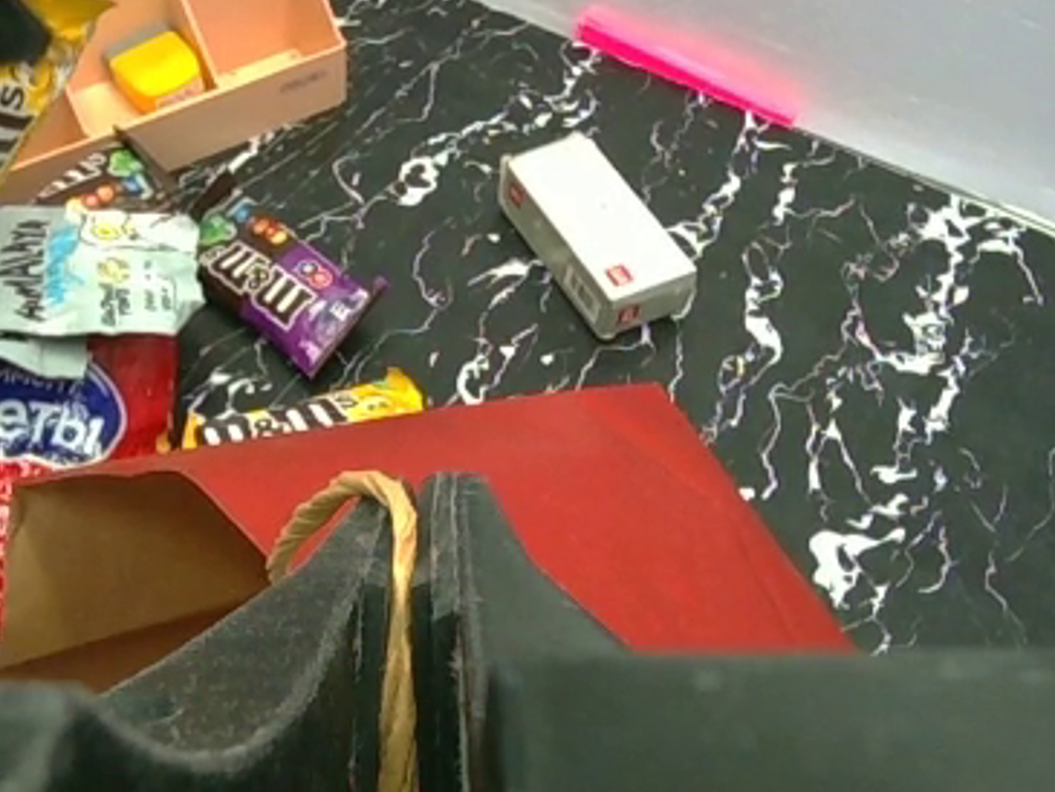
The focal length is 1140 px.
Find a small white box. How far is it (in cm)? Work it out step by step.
Position in the image: (625, 270)
Endpoints: (550, 268), (640, 201)
Size in pixels = sqrt((640 - 550)^2 + (268 - 201)^2) = 112 px
True size: about 6.1 cm
Distance from the camera = focal length * true size / size in pixels = 1140 * 6.1 / 112 = 62.1 cm
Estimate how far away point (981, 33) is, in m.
0.653
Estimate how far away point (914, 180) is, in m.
0.701
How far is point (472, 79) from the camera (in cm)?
72.8
